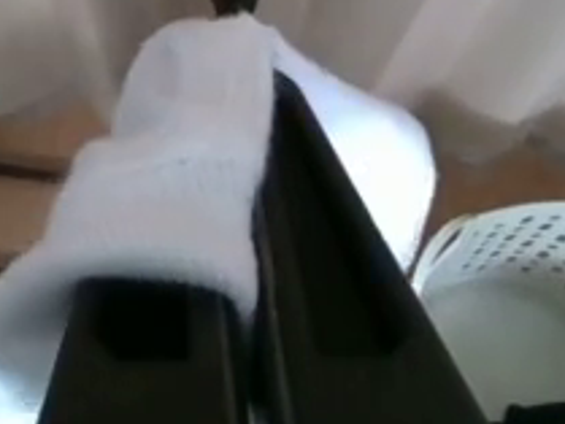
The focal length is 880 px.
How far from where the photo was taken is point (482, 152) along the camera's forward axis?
1.41 metres

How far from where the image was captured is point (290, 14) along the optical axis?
3.837 feet

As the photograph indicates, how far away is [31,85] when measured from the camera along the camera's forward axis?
134.3 cm

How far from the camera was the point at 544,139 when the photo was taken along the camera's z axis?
4.726 feet

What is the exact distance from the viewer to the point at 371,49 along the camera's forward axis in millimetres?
1113

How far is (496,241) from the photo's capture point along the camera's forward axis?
3.924 ft

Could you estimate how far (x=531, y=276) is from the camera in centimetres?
133.7

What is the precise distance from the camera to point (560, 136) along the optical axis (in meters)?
1.41
